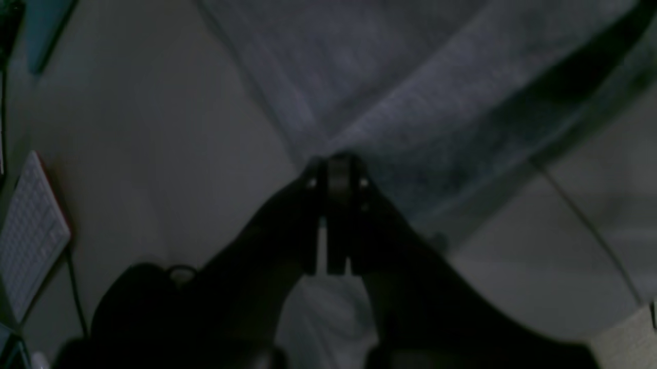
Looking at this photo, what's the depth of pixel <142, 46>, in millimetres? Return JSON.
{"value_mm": 253}
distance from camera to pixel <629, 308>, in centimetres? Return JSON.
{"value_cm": 10.7}
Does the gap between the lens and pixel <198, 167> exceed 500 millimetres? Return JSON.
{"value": false}
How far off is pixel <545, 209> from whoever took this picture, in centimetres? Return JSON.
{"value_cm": 12.1}
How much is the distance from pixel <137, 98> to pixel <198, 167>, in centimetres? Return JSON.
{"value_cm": 10.7}
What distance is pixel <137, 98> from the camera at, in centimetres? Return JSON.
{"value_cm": 25.7}
